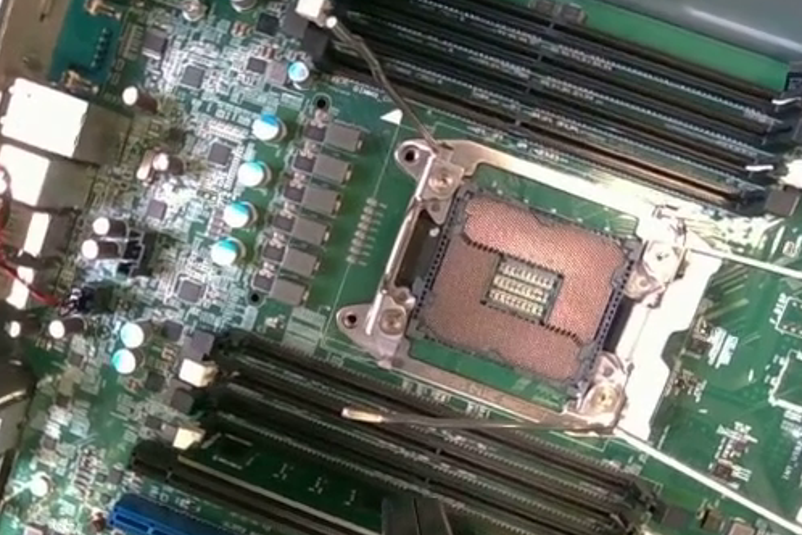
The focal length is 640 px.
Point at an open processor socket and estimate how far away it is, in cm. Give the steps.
Pixel: (524, 284)
Opposite edges: (486, 403), (566, 182)
Size in pixels = sqrt((566 - 486)^2 + (403 - 182)^2) = 235 px
Physical size: about 7.5 cm
Depth = focal length * physical size / size in pixels = 640 * 7.5 / 235 = 20.4 cm
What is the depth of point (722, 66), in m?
0.190
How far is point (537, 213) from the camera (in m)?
0.198
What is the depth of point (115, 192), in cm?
21.3
